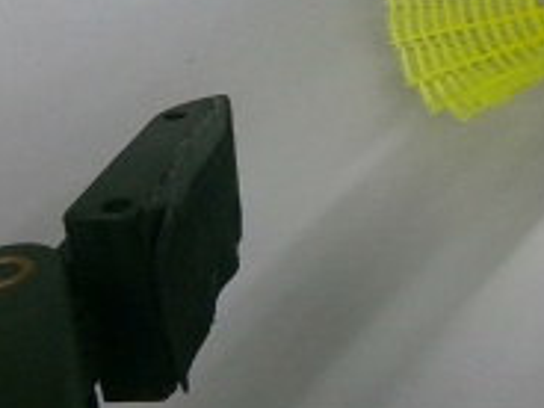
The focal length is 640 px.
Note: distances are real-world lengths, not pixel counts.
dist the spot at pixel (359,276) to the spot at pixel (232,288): 2.9 centimetres
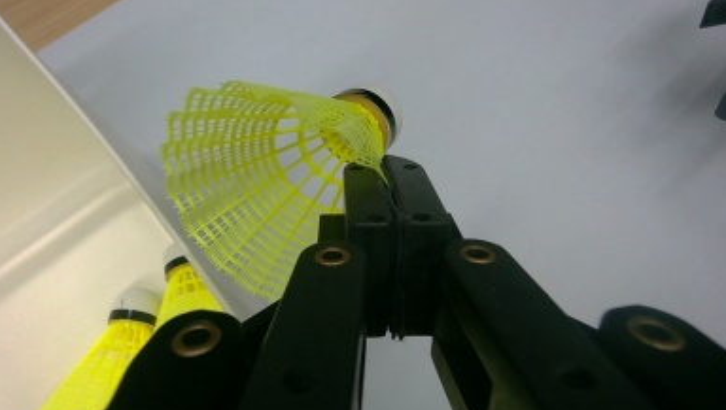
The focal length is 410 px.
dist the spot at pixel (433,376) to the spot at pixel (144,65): 31.3 centimetres
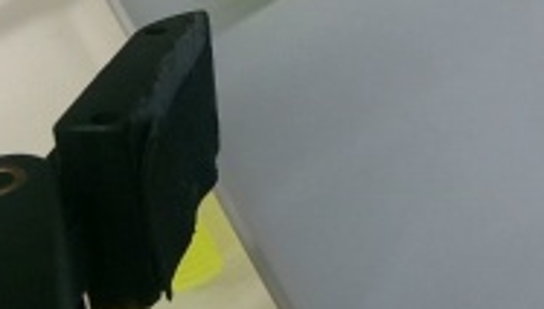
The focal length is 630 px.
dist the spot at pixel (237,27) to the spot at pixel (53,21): 7.7 centimetres
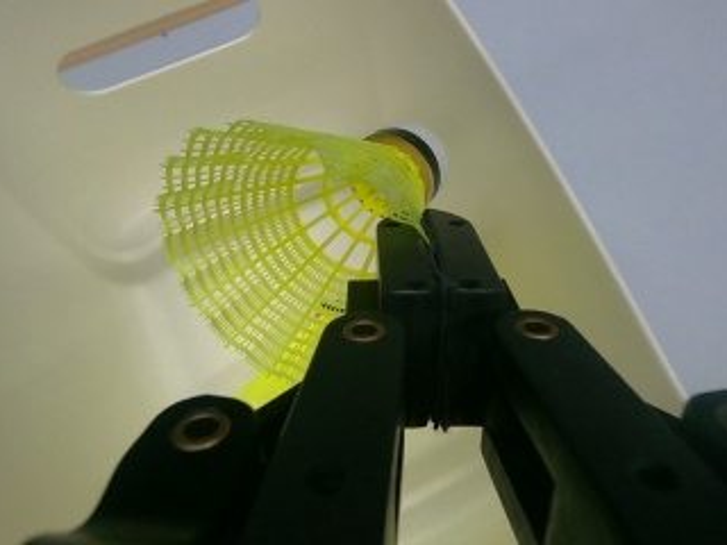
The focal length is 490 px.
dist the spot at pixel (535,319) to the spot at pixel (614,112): 29.0 centimetres
